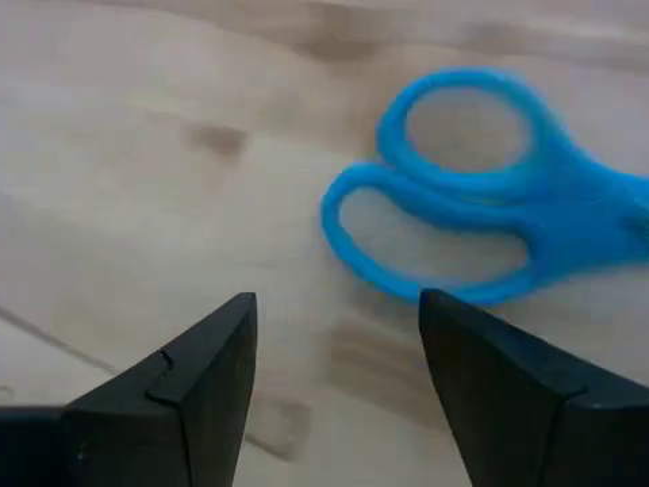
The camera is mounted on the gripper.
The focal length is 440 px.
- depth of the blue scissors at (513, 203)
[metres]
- 0.112 m.
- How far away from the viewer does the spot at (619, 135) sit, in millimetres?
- 110 mm.
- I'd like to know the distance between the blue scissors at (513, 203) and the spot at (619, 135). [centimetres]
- 3.0 cm.
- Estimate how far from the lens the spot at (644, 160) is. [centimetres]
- 10.8 cm.
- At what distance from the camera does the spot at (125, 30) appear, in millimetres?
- 155 mm.
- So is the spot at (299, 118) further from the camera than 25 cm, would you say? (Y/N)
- N.
